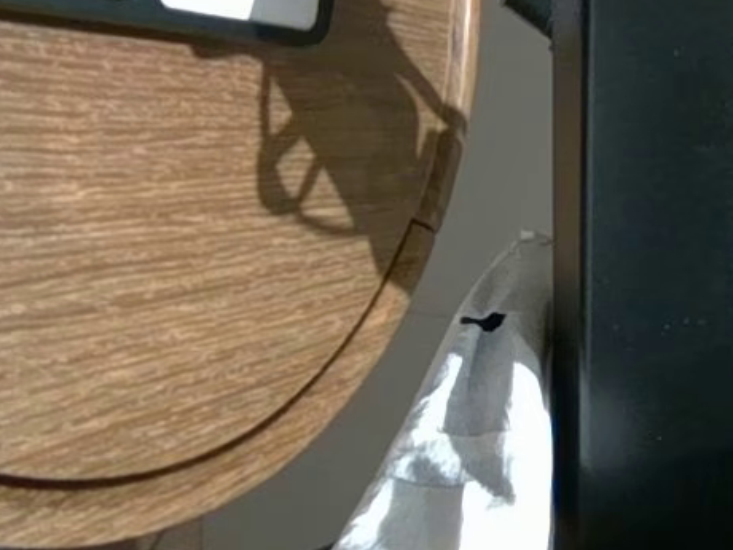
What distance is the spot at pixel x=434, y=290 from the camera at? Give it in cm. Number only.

107.7

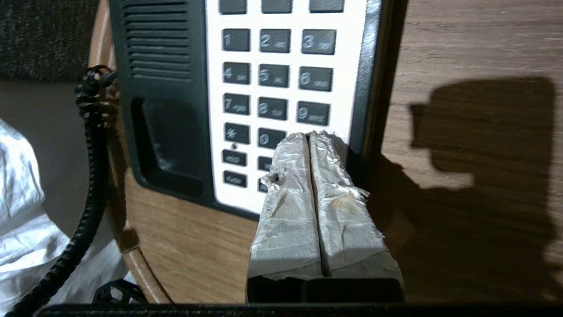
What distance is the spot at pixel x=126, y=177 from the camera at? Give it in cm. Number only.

24.7

